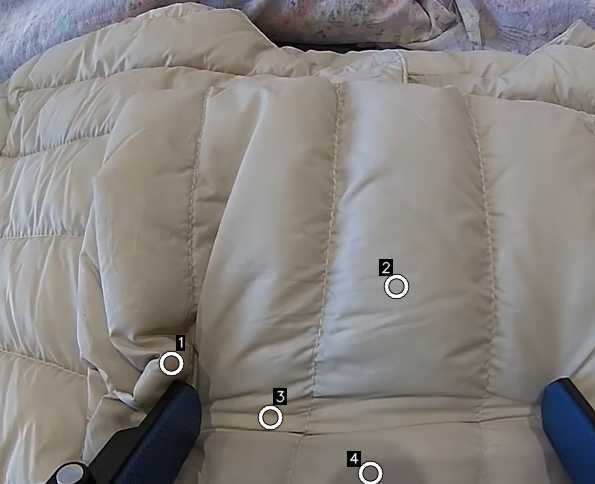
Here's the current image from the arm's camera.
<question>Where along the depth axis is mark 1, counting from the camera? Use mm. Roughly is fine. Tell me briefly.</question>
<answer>96 mm.</answer>
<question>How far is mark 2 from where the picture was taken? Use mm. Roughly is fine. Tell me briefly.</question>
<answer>The depth is 99 mm.</answer>
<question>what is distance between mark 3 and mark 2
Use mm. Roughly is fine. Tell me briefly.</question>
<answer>That's roughly 46 mm.</answer>
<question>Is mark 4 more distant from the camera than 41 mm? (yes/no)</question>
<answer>yes</answer>
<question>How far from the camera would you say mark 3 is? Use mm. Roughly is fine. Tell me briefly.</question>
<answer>96 mm, roughly.</answer>
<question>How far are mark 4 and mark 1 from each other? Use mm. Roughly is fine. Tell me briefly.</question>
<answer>It comes to 54 mm.</answer>
